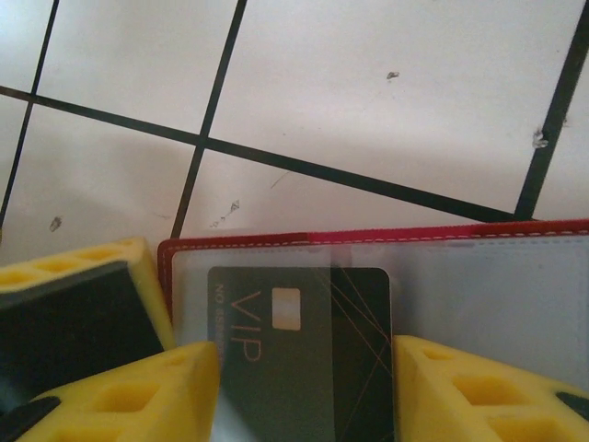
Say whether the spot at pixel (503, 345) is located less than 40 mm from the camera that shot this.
no
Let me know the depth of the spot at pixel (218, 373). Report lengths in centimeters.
That's 10.0 cm.
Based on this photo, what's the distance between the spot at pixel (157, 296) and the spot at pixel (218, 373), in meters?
Approximately 0.027 m.
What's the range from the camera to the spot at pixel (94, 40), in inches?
Around 5.9 in.
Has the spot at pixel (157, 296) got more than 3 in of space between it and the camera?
yes
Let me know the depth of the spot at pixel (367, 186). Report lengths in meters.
That's 0.103 m.
